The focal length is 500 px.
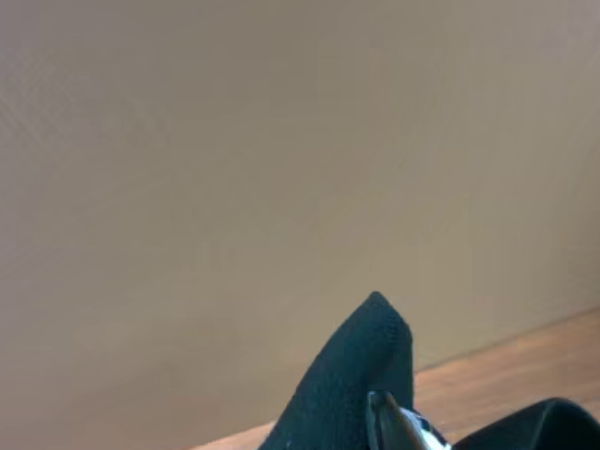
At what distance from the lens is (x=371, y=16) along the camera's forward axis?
0.41 meters

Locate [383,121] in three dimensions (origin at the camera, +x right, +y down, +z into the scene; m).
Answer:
(0.080, -0.097, 0.467)

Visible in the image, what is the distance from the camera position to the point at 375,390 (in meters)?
0.09

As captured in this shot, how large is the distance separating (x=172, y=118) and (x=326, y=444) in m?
0.42

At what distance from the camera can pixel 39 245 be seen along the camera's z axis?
21.37 inches

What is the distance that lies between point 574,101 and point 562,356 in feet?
1.19

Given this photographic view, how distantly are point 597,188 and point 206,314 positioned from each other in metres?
0.48

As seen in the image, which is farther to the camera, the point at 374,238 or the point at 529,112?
the point at 374,238

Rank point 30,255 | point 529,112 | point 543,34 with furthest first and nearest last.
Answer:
point 30,255 > point 529,112 > point 543,34

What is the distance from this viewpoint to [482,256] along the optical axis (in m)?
0.59

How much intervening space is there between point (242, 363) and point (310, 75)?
0.41 metres

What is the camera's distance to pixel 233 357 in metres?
0.68

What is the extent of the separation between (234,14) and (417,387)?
54.9cm

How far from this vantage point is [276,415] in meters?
0.77

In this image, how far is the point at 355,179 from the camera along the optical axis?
508mm

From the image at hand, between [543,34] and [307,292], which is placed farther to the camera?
[307,292]

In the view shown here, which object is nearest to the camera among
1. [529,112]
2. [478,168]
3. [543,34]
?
[543,34]

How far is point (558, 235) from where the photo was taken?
57.2cm

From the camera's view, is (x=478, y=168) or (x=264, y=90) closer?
(x=264, y=90)

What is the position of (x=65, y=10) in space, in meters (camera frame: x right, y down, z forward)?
(-0.173, -0.161, 0.400)

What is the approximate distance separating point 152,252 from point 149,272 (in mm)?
30

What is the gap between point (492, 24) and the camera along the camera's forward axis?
16.17 inches

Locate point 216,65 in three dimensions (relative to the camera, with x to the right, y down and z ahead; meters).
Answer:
(-0.068, -0.132, 0.430)
